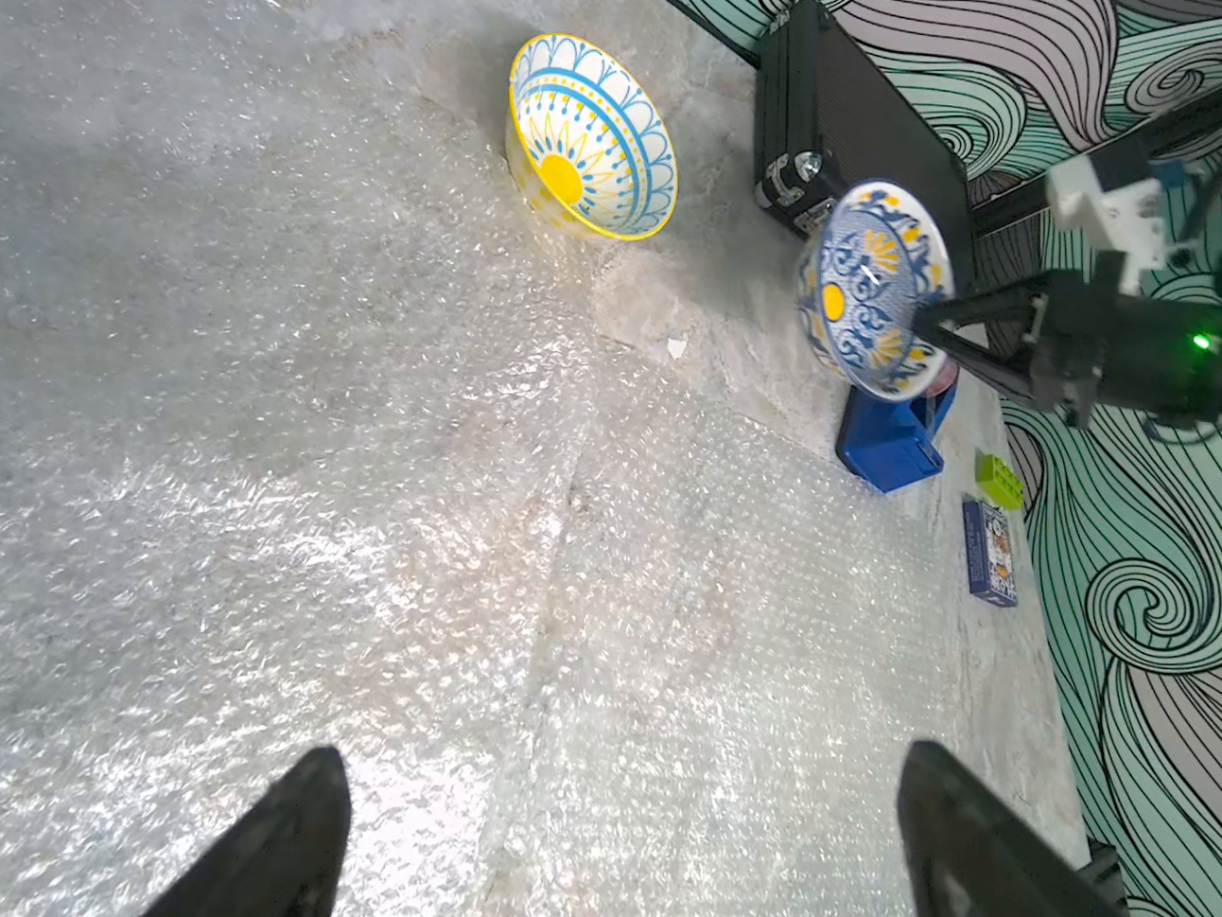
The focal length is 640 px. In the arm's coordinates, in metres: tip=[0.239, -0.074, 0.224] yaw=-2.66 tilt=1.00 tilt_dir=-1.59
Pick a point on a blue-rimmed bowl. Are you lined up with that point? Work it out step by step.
Blue-rimmed bowl: at (872, 263)
Spot straight below the gripper: (300, 696)
Offset right in the image ~ 0.275 m
Offset up in the image ~ 0.234 m
Image right, in the arm's axes = (cos(yaw), sin(yaw)) = (cos(-2.66), sin(-2.66)) = (-0.886, -0.463)
Image up, in the arm's axes = (-sin(yaw), cos(yaw)) = (0.463, -0.886)
Move = offset right * image right + offset up * image up = 0.275 * (-0.886, -0.463) + 0.234 * (0.463, -0.886) = (-0.135, -0.335) m
New position = tip + move = (0.239, -0.074) + (-0.135, -0.335) = (0.104, -0.409) m
Distance to move = sqrt((-0.135)**2 + (-0.335)**2) = 0.361 m
Lined up (within 0.02 m)? 0.361 >= 0.02, so no
